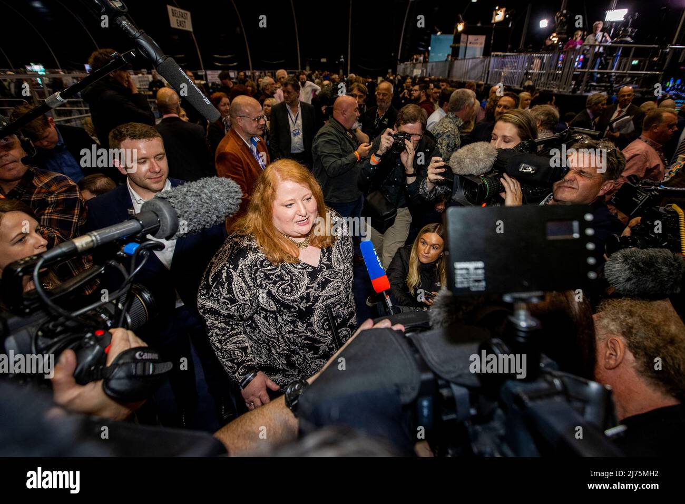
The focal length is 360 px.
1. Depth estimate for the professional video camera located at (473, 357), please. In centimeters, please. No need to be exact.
That's 62 centimeters.
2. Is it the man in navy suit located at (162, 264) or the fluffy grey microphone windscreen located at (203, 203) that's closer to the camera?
The fluffy grey microphone windscreen is nearer the lens.
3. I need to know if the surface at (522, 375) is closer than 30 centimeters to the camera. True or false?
false
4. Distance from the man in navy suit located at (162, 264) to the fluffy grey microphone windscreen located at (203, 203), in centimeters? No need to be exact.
Roughly 59 centimeters in a straight line.
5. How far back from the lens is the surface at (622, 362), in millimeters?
About 900 millimeters.
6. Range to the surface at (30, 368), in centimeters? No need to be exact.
Roughly 59 centimeters from the viewpoint.
